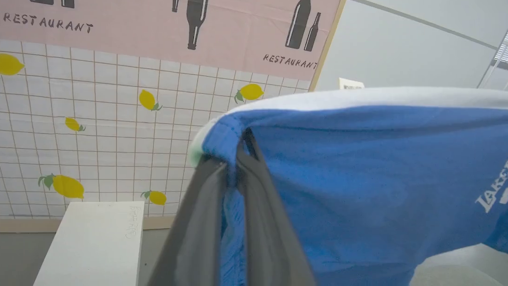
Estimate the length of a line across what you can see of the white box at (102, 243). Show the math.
True size ≈ 21.9 cm
Edge pixels: (51, 243), (141, 243)
Size in the image = 141 − 51 = 90 px
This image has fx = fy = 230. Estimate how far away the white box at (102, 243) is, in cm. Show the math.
Depth = focal length × true size ÷ size in the image = 230 × 21.9 ÷ 90 = 56.0 cm
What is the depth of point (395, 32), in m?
0.872
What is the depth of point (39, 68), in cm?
48.8
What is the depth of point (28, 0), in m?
0.431
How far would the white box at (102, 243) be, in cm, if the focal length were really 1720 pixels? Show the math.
Depth = focal length × true size ÷ size in the image = 1720 × 21.9 ÷ 90 = 418.5 cm
